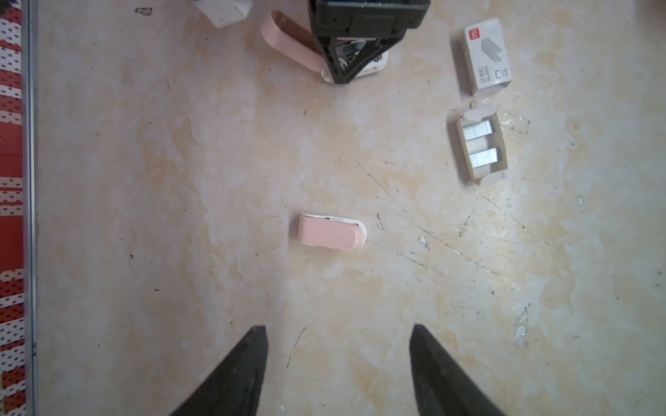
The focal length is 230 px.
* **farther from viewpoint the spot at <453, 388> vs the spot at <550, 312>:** The spot at <550, 312>
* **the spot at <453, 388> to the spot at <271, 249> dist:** 0.214 m
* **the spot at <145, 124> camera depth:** 0.269 m
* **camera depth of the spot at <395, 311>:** 0.236 m
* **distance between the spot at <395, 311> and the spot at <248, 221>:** 0.176 m
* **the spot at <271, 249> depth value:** 0.252 m
